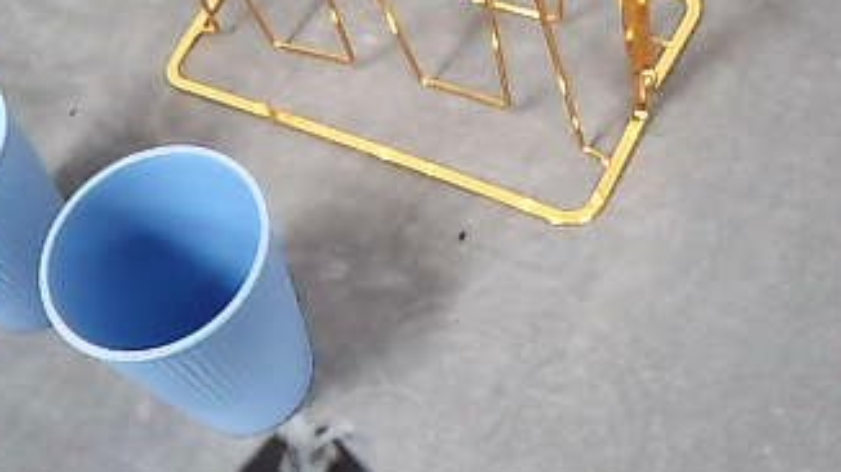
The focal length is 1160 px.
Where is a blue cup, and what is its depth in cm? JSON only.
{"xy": [166, 277], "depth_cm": 45.0}
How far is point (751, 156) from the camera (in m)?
0.467
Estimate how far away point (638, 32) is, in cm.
44.9
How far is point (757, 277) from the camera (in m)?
0.442
